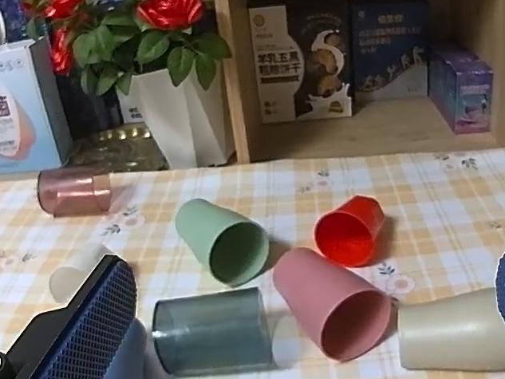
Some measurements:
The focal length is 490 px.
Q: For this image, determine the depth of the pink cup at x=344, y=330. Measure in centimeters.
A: 41.3 cm
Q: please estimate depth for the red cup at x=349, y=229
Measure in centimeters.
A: 52.4 cm
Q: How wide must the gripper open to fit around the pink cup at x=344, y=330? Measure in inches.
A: 2.5 in
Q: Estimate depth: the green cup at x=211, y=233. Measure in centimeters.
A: 46.7 cm
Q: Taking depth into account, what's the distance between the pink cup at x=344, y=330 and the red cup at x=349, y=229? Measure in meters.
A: 0.133 m
